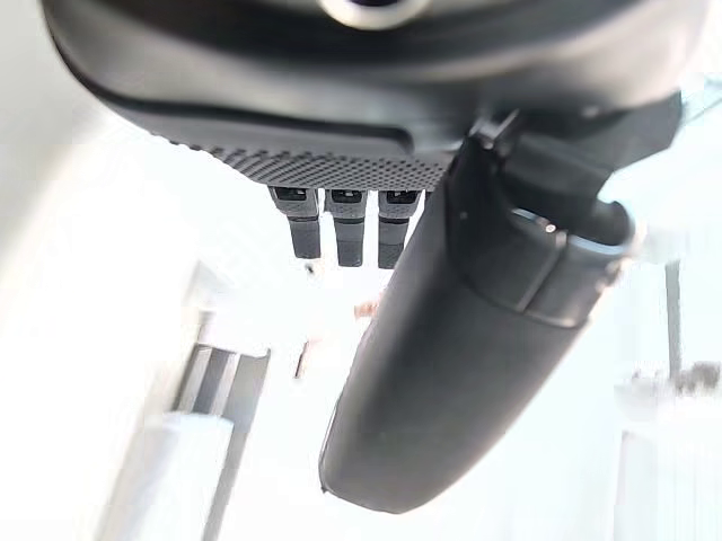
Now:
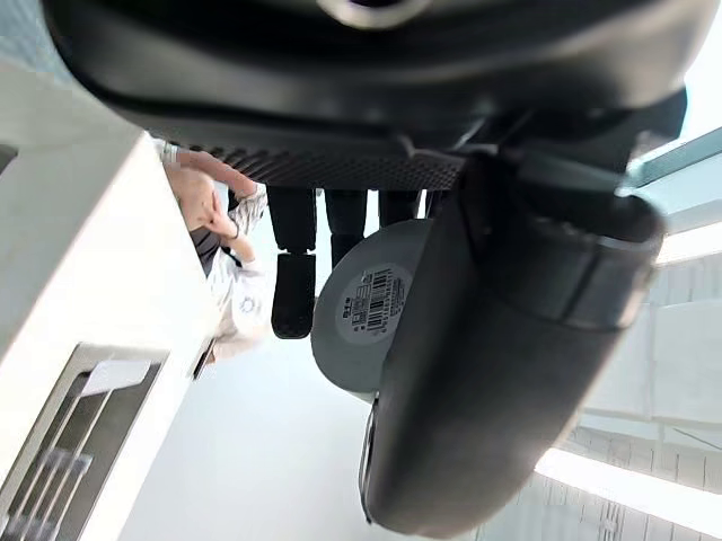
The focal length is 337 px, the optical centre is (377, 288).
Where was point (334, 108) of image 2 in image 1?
on the gripper
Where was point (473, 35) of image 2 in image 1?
on the gripper
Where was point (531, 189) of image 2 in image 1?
on the gripper
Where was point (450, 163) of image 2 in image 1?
on the gripper
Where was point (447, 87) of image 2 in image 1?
on the gripper
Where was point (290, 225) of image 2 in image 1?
moved
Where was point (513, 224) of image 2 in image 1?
on the gripper
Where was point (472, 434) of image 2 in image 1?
on the gripper
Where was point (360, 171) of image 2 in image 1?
on the gripper
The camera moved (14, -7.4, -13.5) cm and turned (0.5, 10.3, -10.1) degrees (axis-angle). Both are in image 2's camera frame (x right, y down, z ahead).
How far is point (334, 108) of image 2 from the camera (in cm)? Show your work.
In image 1: it moves with the camera, so can't triangulate
Depth by eye ≈ 4.6 cm
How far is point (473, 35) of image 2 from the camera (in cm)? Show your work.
In image 1: it moves with the camera, so can't triangulate
Depth by eye ≈ 3.7 cm
